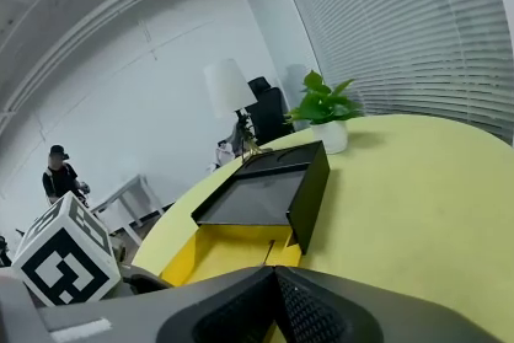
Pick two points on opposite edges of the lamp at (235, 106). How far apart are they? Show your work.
Actual size ~ 13.5 cm
Edge pixels: (218, 116), (255, 97)
Size in pixels = sqrt((255 - 218)**2 + (116 - 97)**2) = 42 px
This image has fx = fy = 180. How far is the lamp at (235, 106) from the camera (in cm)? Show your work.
Distance from the camera = focal length * actual size / size in pixels = 180 * 13.5 / 42 = 57.9 cm
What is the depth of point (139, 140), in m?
2.252
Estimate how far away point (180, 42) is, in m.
1.959
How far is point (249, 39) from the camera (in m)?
2.083
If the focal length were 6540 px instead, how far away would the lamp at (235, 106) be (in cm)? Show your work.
Distance from the camera = focal length * actual size / size in pixels = 6540 * 13.5 / 42 = 2102.1 cm
